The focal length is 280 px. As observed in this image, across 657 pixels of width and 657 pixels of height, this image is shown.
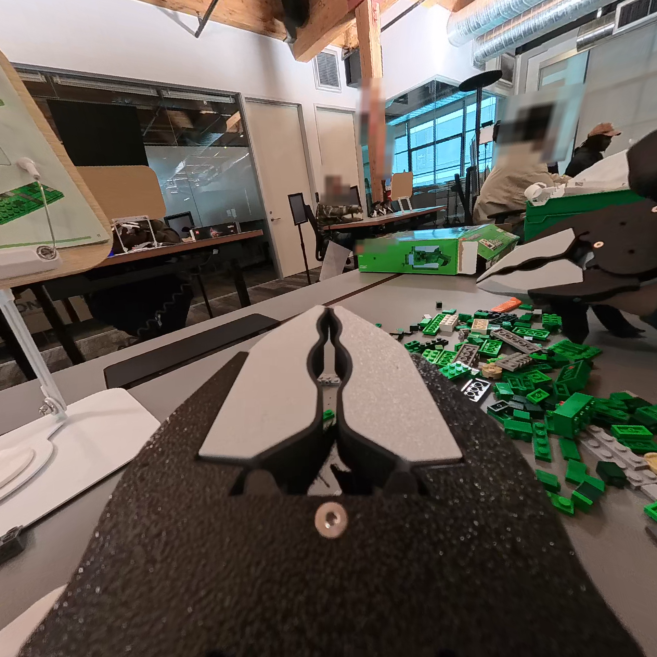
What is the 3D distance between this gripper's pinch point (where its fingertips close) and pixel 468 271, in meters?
0.51

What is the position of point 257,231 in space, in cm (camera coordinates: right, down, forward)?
(-43.7, -59.2, 168.9)

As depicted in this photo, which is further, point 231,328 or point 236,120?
point 236,120

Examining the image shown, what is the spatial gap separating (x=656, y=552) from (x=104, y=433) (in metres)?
0.38

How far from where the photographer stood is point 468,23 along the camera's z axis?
3.69m

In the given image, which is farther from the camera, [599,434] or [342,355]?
[599,434]

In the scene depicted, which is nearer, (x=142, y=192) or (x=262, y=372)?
(x=262, y=372)

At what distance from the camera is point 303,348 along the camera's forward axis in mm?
98

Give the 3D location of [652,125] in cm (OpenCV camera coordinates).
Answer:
(484.3, -303.4, 411.8)

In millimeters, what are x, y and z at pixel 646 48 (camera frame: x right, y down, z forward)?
(4680, -4117, 4051)

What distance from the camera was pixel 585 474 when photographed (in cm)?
15.8

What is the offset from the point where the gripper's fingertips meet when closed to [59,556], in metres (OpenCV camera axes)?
(-0.159, 0.143, 0.019)

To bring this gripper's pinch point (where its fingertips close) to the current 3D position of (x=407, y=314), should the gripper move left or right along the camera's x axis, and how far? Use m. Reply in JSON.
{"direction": "right", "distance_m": 0.122}

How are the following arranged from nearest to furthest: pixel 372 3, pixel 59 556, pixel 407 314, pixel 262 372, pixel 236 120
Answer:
pixel 262 372 < pixel 59 556 < pixel 407 314 < pixel 372 3 < pixel 236 120

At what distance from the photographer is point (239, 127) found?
363.6cm

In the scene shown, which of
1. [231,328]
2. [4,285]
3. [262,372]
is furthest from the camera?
[231,328]

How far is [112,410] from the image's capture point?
29.4cm

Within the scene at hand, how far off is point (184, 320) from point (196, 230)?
1.962 ft

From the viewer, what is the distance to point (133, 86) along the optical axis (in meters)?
2.90

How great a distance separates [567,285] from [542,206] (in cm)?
31.7

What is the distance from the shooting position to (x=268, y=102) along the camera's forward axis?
379.2 cm

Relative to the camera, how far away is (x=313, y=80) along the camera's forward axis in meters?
4.11

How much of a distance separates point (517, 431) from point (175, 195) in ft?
13.34

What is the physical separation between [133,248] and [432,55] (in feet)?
16.01

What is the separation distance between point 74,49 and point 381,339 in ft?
13.86

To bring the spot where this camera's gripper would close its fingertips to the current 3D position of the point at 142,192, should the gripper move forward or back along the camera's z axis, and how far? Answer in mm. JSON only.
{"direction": "forward", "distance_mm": 1176}

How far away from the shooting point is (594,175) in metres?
0.45
